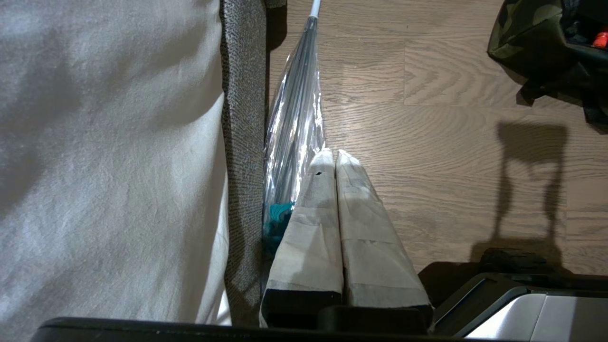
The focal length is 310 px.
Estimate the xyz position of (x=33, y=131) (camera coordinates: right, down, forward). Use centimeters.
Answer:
(-8.5, -1.4, 9.5)

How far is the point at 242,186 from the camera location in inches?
13.20

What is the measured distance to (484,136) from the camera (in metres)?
0.593

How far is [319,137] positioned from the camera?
0.587 metres

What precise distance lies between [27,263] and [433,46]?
0.672m

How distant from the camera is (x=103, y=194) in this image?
12.2 cm

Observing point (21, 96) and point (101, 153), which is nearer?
point (21, 96)

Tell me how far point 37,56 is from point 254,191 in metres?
0.319

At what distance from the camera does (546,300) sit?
330 millimetres

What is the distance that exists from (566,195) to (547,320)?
1.221 ft

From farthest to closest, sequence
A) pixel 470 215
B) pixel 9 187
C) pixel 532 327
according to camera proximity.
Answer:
pixel 470 215 > pixel 532 327 > pixel 9 187

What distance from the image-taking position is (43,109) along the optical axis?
0.323 feet

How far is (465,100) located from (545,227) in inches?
11.39

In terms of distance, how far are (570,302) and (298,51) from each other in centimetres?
54.8

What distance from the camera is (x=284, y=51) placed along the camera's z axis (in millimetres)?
613

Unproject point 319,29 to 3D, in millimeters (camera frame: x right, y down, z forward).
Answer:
(30, -293, 608)

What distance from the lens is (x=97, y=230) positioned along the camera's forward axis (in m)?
0.116

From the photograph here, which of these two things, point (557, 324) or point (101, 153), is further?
point (557, 324)

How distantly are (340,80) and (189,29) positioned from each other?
0.447 meters

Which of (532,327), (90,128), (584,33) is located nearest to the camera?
(90,128)

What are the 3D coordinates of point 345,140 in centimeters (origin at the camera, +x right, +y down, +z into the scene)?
(8.1, -7.1, 60.4)

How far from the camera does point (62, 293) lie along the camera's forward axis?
0.334ft

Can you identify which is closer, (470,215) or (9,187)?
(9,187)
